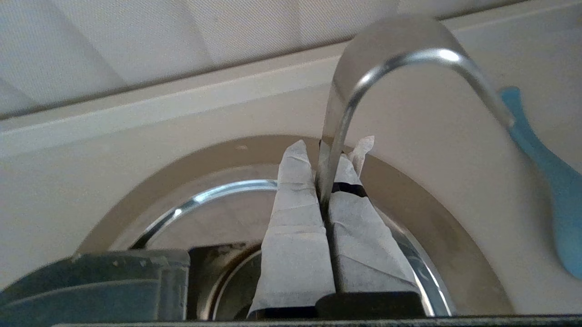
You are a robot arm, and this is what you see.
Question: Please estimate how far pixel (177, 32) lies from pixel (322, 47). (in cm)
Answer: 11.8

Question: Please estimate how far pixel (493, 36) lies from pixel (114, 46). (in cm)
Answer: 32.3

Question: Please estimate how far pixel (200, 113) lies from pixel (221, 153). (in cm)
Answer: 4.9

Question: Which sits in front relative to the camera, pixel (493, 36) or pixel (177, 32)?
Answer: pixel (177, 32)

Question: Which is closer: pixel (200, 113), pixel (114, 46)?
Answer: pixel (114, 46)

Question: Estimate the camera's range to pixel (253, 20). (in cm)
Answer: 22.9

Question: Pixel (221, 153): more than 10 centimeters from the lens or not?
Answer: yes

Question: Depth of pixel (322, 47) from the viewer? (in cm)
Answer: 25.5

